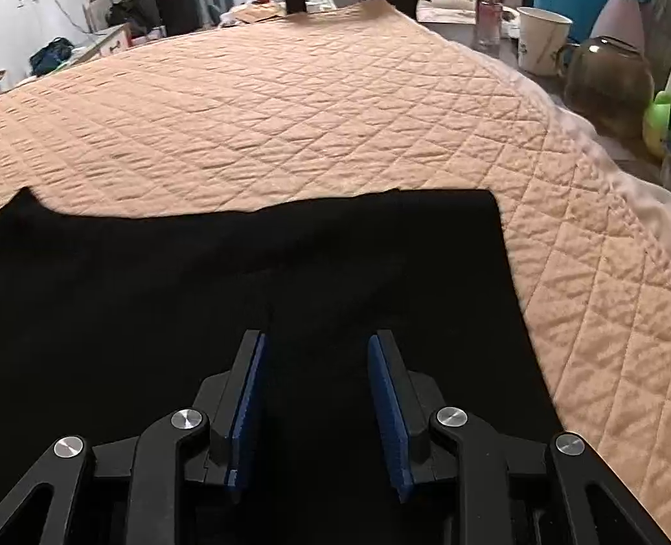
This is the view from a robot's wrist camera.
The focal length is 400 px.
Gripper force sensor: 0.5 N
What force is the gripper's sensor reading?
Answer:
0.5 N
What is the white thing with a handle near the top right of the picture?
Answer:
A mug
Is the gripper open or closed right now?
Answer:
The gripper is open.
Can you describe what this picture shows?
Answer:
A black gripper with blue pads is held over a dark cloth lying on a peach-colored quilted cover, with a mug, a glass pot and other household items in the background.
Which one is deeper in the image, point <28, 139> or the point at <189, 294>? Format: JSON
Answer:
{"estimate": "point <28, 139>"}
